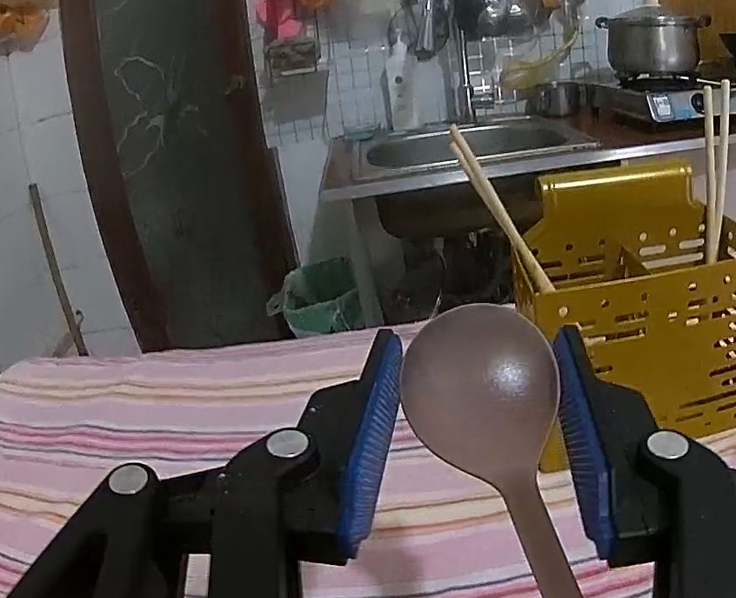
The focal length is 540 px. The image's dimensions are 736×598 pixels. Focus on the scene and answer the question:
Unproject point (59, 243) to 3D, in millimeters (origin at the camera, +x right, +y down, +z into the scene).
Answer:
(-1086, -143, 1647)

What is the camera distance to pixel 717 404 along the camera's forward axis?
282 millimetres

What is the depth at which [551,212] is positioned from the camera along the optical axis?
1.022 feet

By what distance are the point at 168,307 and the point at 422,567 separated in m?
1.684

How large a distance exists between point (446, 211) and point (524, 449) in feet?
3.346

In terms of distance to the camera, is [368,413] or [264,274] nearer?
[368,413]

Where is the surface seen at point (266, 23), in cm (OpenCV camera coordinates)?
(-31.1, -74.4, 134.0)

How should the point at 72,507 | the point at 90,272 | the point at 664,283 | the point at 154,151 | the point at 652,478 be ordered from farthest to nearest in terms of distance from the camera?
the point at 90,272
the point at 154,151
the point at 72,507
the point at 664,283
the point at 652,478

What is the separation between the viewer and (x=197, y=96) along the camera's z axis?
1473 millimetres

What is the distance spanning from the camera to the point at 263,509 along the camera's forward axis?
0.069m

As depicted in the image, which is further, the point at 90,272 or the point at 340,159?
the point at 90,272

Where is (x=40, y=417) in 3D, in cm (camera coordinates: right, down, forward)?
(-30.8, 12.0, 42.5)

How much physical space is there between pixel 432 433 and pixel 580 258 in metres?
0.250

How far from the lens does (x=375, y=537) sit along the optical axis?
0.291m

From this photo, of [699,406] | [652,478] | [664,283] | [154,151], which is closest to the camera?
[652,478]

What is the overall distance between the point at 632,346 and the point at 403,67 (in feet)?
4.238

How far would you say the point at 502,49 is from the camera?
136.0cm

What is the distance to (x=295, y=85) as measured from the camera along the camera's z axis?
1.442 meters

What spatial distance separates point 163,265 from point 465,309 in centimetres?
174.5

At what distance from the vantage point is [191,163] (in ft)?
5.142

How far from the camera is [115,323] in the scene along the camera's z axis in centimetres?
178.4

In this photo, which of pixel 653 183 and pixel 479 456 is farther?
pixel 653 183

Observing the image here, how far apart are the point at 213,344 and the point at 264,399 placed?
150.0 cm
